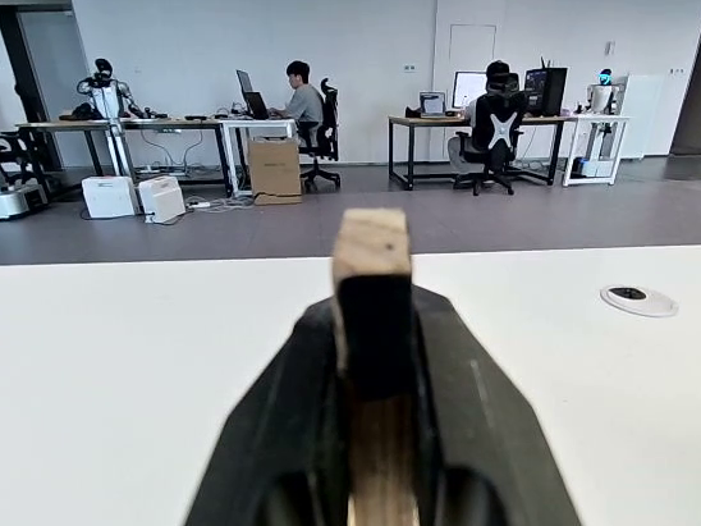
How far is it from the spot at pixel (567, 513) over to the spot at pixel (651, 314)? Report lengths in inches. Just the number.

13.2

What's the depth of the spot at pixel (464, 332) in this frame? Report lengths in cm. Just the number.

7.3

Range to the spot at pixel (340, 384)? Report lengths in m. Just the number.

0.070

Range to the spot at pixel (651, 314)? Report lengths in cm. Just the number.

30.4

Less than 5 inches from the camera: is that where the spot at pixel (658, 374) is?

nope

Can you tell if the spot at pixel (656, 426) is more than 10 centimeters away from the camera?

yep

